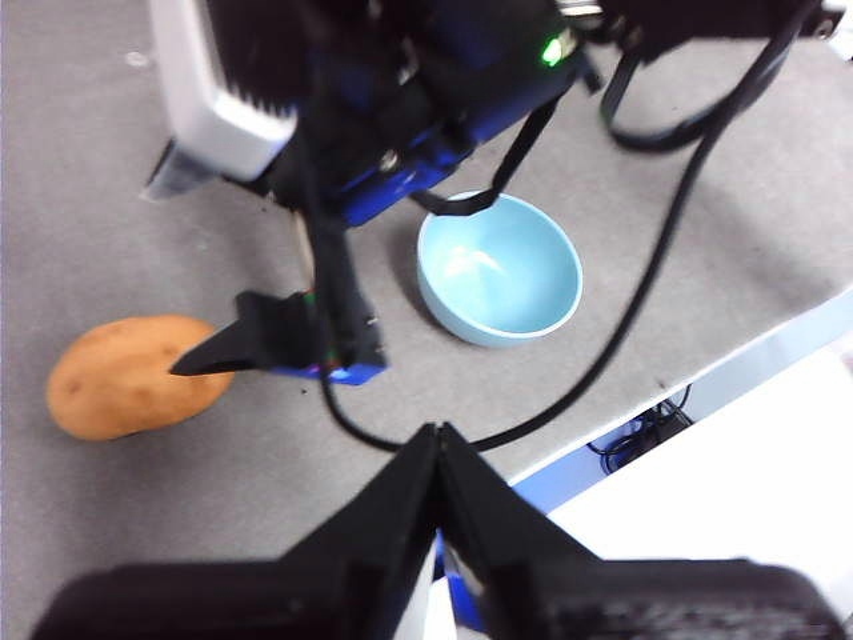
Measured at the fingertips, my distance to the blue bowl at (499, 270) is 0.359 m.
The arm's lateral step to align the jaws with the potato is 0.165 m to the left.
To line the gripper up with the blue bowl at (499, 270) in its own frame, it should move 0.048 m to the right and 0.057 m down.
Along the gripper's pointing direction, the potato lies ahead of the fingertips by 0.173 m.
